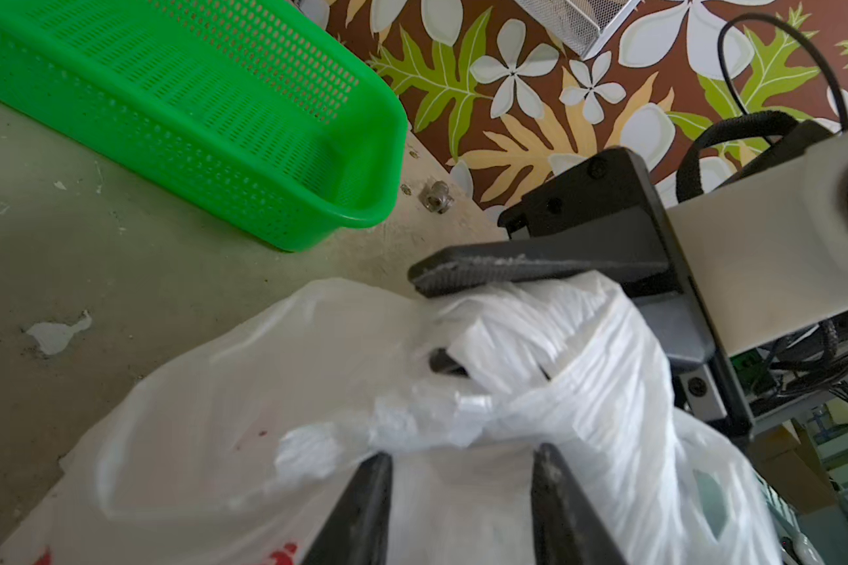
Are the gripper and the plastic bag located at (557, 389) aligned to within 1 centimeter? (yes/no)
No
